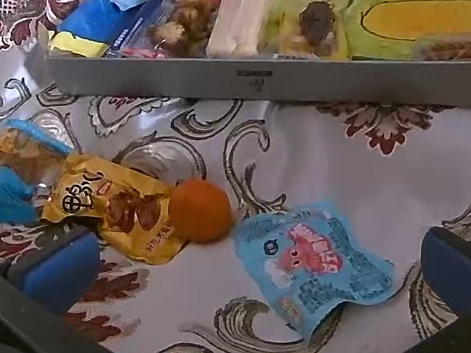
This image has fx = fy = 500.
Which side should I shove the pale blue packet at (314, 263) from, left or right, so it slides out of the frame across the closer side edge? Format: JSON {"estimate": "left"}
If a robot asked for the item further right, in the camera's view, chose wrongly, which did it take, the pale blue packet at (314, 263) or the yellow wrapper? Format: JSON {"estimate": "the yellow wrapper"}
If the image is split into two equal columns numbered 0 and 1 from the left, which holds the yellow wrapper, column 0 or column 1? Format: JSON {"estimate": "column 0"}
